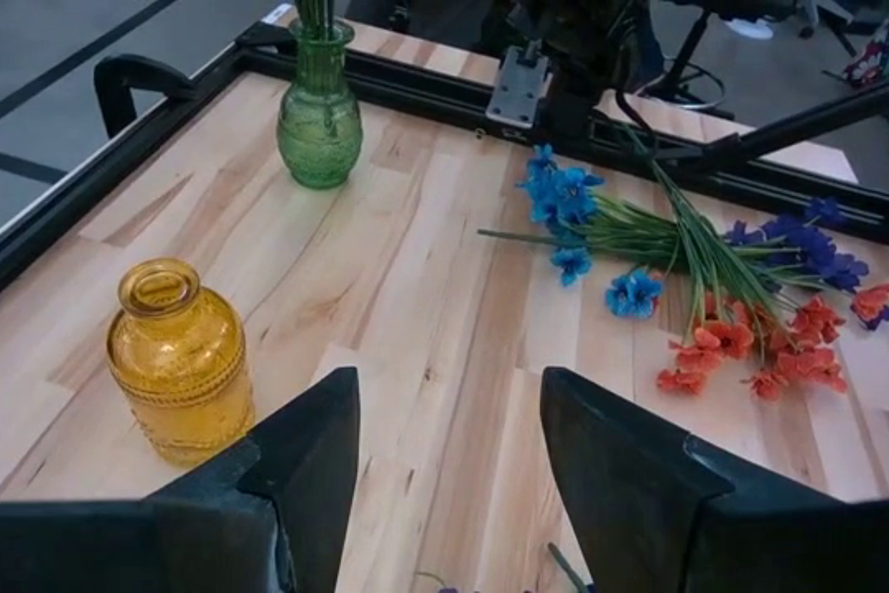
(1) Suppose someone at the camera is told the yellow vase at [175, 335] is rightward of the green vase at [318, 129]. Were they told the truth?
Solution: no
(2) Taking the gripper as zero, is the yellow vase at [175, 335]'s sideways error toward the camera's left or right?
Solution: left
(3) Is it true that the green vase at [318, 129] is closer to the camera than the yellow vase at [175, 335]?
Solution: no
